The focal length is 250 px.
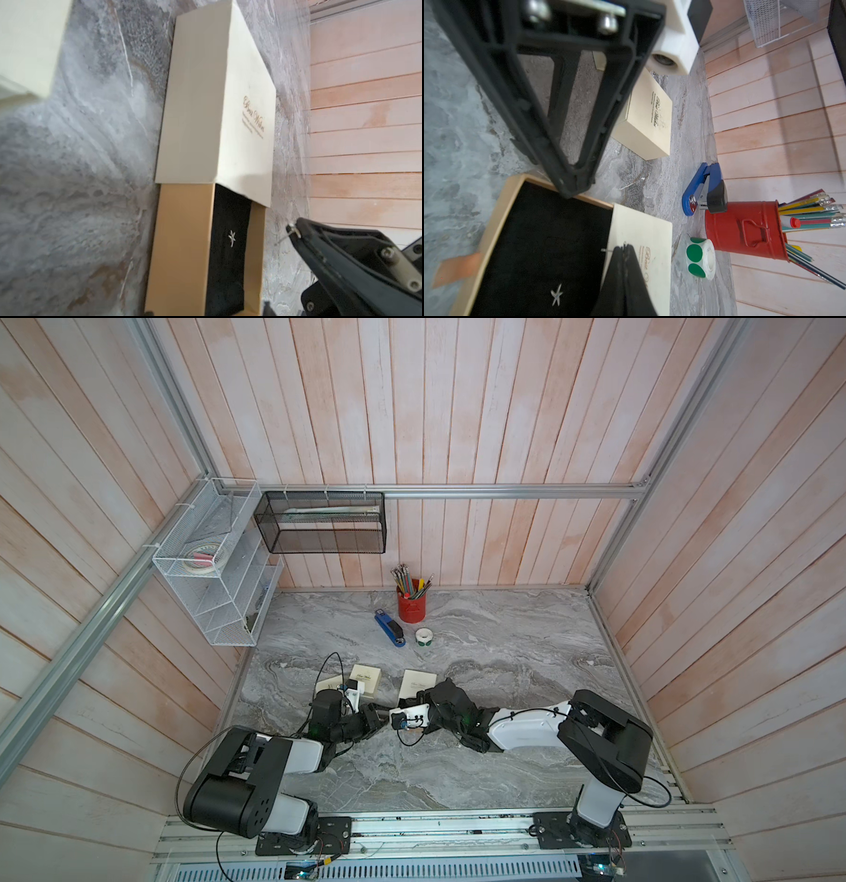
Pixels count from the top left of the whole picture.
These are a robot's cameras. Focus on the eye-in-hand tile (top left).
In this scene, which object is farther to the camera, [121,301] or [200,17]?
[200,17]

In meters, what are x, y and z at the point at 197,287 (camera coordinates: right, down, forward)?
(-0.006, 0.052, 0.102)

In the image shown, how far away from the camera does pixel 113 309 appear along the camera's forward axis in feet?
0.324

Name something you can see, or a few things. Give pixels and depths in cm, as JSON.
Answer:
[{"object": "earring", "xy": [232, 239], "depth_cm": 15.6}, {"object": "jewelry box", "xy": [216, 104], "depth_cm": 11.7}]

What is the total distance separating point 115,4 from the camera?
0.362ft

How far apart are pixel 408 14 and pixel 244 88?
30.87 inches

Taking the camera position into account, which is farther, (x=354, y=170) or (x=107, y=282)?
(x=354, y=170)

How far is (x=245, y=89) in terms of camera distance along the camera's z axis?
141mm

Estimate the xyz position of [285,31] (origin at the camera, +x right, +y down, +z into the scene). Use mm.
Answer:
(117, -186, 412)

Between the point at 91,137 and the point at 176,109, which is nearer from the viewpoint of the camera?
the point at 91,137

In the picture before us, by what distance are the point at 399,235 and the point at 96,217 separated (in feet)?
2.596

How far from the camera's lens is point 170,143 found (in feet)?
0.415

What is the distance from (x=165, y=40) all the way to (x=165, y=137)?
0.163 feet

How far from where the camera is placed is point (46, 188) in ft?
0.262

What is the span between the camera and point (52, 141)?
83 mm

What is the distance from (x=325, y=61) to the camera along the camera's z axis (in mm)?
755

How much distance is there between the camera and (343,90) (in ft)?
2.393

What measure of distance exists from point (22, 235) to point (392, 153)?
80.1 centimetres
